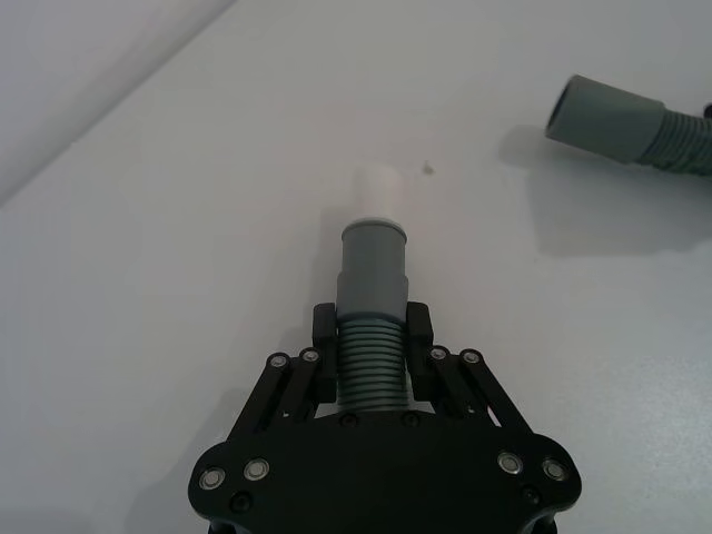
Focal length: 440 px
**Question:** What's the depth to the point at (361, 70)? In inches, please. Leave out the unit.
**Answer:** 9.5

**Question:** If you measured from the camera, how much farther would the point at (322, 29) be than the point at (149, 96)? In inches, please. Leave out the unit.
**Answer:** 1.5

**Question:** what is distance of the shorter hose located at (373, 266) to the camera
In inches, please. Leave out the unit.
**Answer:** 6.5

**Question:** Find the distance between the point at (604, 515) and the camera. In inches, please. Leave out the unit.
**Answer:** 5.4

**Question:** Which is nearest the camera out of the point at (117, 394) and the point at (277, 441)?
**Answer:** point at (277, 441)

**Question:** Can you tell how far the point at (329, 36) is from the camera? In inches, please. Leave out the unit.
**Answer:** 10.1

